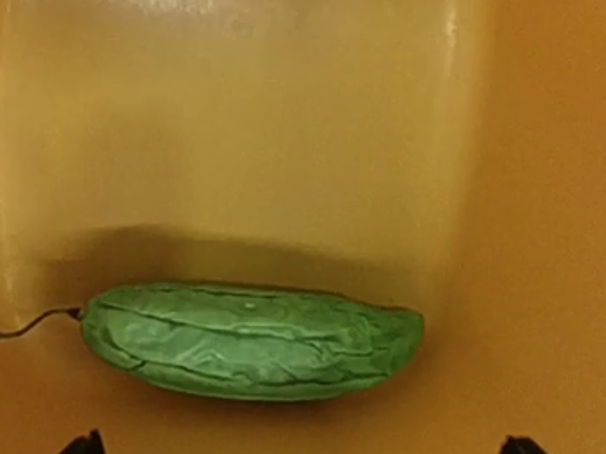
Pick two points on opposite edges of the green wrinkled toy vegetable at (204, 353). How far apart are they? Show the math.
True size ≈ 3.9 cm
Endpoints: (202, 395), (210, 284)
Apparent size = √((210 - 202)² + (395 - 284)²) = 111 px
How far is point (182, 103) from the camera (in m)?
0.21
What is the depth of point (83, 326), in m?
0.19
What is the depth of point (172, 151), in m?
0.21
